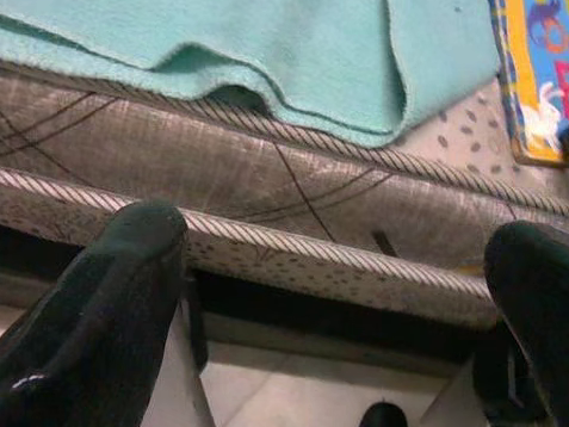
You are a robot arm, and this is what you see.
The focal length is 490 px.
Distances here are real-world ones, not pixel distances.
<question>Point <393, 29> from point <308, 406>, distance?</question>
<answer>It comes to 51.7 centimetres.</answer>
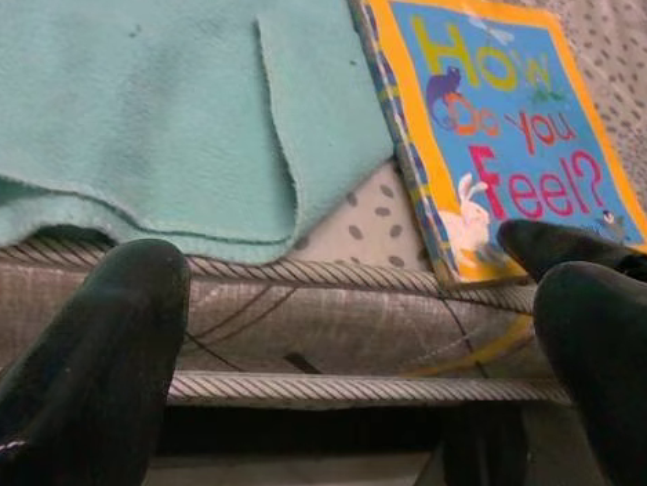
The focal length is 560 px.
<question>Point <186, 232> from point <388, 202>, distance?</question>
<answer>It comes to 10.7 centimetres.</answer>
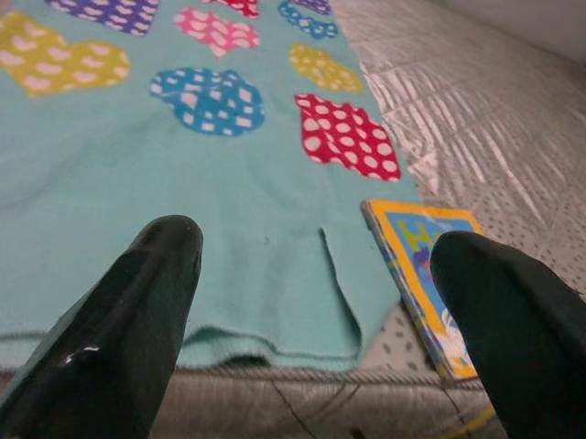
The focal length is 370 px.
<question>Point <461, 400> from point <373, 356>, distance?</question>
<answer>It comes to 8.5 centimetres.</answer>
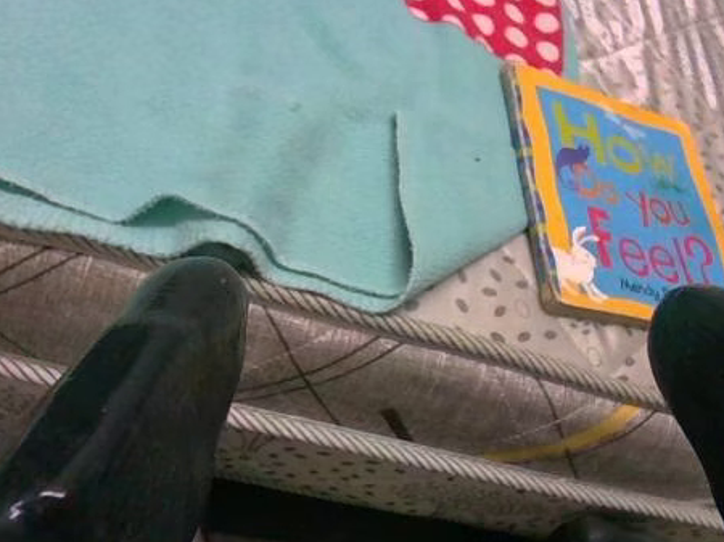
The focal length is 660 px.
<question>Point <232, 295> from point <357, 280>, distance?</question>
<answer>It comes to 20.9 centimetres.</answer>
